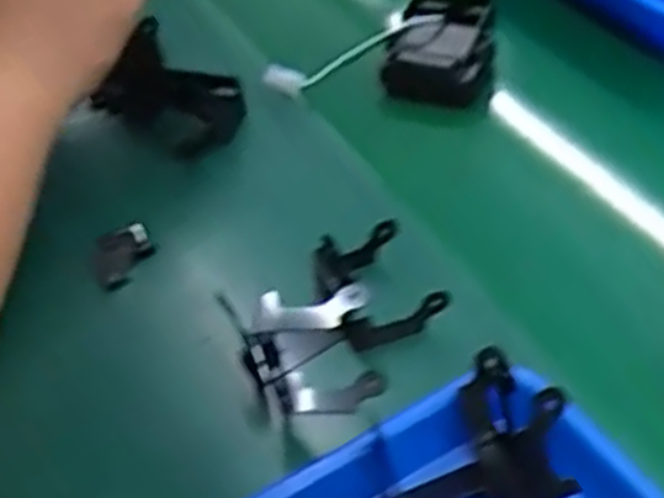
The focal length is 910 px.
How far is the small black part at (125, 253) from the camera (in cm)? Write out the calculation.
Endpoints: (96, 275), (155, 244)
Physical span ~ 3.8 cm
Span in pixels = sqrt((155 - 96)**2 + (275 - 244)**2) = 67 px
Depth = focal length * physical span / span in pixels = 910 * 3.8 / 67 = 51.6 cm
